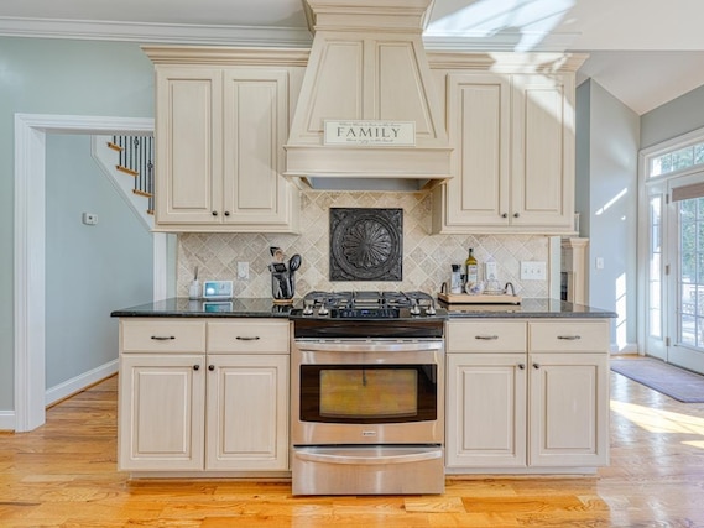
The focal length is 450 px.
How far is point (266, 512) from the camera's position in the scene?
2.14m

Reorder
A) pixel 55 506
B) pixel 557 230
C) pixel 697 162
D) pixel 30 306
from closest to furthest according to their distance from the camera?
pixel 55 506
pixel 557 230
pixel 30 306
pixel 697 162

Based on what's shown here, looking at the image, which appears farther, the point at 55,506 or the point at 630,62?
the point at 630,62

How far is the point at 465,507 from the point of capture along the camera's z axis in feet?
7.08

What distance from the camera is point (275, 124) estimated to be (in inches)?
103

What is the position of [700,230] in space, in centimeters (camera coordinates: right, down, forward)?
(360, -34, 447)

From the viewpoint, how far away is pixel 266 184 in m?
2.63

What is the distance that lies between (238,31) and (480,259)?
2251 mm

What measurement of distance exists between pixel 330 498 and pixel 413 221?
1727mm

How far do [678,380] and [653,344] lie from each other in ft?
3.28

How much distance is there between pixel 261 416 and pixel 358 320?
719 millimetres

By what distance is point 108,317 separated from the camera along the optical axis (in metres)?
4.42

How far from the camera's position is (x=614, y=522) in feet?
6.62

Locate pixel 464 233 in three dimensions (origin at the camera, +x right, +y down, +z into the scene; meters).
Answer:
(0.67, -0.18, 2.63)

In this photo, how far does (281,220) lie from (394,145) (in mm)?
785

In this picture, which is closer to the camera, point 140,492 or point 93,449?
point 140,492

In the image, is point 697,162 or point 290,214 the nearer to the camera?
point 290,214

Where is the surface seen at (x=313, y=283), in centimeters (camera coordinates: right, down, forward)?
(-25, 13, 300)

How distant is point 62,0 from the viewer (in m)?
2.81

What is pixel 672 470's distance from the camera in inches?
97.7

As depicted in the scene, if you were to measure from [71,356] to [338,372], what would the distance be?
293cm

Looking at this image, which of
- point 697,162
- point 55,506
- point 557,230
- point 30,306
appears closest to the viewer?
point 55,506

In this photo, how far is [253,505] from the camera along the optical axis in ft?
7.24
